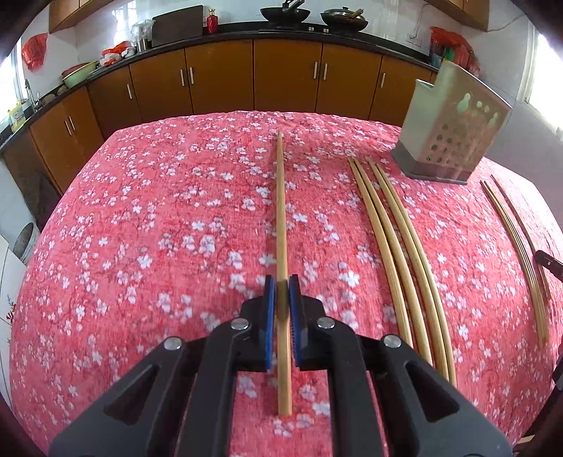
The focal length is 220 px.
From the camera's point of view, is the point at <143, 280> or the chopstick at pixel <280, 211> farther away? chopstick at pixel <280, 211>
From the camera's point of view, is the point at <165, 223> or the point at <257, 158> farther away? point at <257, 158>
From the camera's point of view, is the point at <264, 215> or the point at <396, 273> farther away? point at <264, 215>
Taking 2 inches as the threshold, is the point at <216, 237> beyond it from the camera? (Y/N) Y.
